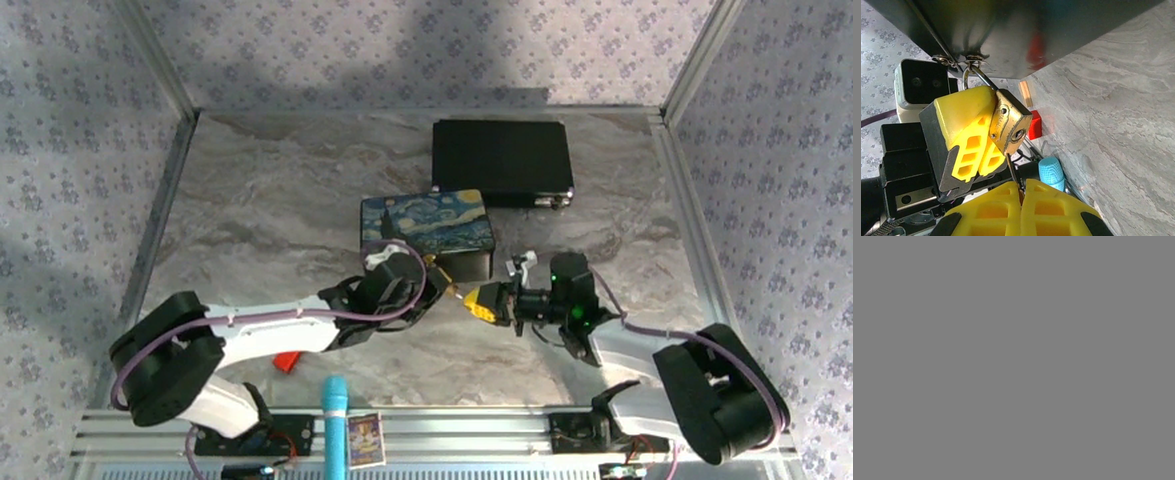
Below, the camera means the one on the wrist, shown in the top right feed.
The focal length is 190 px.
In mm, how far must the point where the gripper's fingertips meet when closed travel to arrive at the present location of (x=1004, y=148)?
24

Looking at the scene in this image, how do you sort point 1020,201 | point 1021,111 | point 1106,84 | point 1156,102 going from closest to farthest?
point 1020,201 → point 1021,111 → point 1156,102 → point 1106,84

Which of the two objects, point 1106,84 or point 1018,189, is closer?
point 1018,189

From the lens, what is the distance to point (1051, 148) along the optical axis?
1.273ft

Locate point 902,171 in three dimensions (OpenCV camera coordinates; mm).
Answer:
(-82, 38, 135)

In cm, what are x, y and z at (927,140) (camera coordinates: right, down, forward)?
(-6.2, 1.5, 13.1)

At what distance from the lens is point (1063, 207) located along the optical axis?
2.74 inches

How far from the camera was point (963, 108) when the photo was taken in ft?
0.36

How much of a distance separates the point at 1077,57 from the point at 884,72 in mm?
706

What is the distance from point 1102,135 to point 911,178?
0.18 m

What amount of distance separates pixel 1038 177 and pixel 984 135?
37.6cm

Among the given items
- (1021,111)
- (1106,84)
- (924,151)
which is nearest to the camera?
(1021,111)

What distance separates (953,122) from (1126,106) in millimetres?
133

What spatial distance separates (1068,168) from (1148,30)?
0.25 m

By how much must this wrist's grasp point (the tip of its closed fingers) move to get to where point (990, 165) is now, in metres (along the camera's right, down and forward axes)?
(-0.022, -0.001, 0.048)

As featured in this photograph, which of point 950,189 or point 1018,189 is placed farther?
point 950,189

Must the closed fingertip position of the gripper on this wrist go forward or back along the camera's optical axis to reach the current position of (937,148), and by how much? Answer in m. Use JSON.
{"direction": "forward", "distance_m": 0.025}

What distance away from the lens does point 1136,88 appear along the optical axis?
0.457 ft

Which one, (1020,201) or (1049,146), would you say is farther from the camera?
(1049,146)

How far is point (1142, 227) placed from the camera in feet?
0.58

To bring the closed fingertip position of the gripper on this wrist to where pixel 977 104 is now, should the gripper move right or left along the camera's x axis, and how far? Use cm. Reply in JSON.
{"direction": "left", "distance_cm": 2.4}

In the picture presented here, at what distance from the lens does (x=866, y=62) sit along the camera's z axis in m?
0.64

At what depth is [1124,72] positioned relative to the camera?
14.6cm

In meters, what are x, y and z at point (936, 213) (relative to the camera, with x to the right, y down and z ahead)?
(-0.079, 0.092, 0.184)

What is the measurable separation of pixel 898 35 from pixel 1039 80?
58.2 cm

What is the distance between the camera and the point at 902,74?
0.16 metres

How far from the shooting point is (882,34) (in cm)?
63.9
